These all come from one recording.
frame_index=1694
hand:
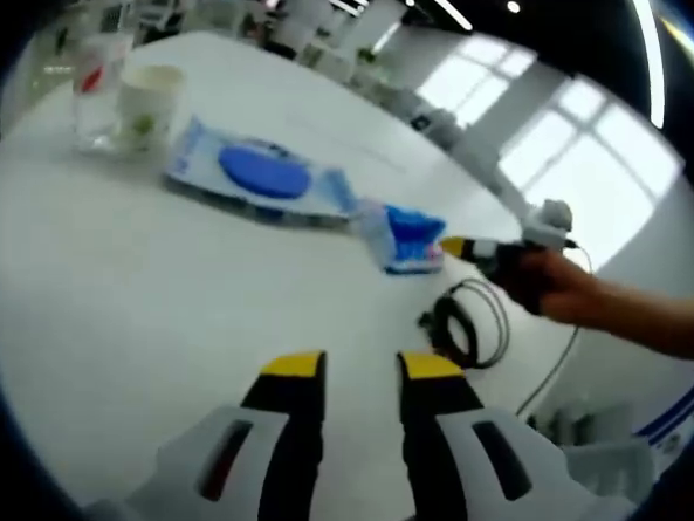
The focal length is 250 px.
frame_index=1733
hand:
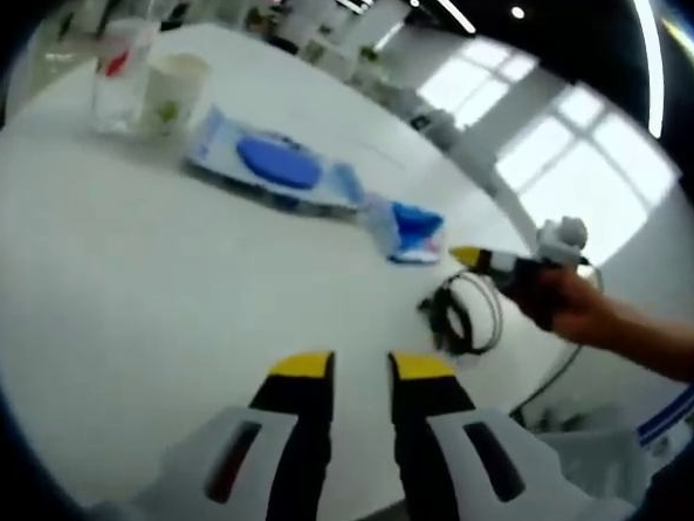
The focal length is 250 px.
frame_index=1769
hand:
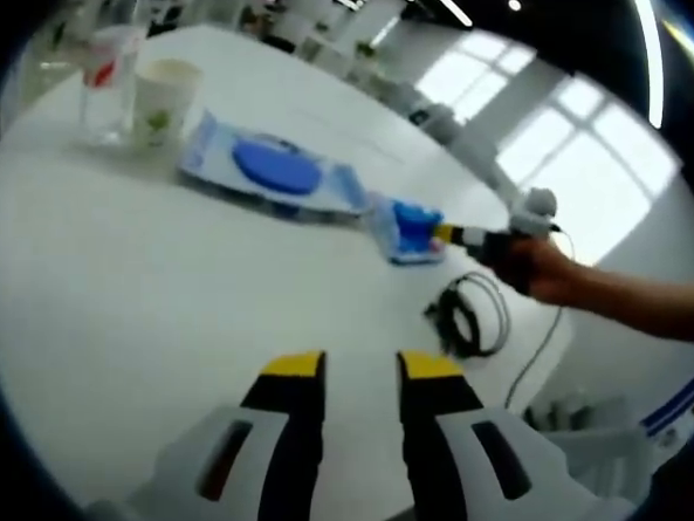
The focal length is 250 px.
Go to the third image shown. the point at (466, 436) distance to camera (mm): 51
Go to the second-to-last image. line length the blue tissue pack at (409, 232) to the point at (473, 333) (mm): 173
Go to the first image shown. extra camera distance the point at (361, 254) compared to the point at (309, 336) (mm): 93
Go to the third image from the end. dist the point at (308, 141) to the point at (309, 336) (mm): 312
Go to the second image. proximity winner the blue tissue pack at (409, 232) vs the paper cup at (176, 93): paper cup
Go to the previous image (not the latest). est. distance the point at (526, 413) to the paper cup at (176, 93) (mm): 2837
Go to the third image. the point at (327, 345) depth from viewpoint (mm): 179
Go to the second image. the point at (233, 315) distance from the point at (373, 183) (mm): 324
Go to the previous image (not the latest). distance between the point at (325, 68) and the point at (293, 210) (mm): 3018
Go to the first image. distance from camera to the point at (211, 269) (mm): 162
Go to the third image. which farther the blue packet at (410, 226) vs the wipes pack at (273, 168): blue packet
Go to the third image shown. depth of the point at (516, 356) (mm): 354
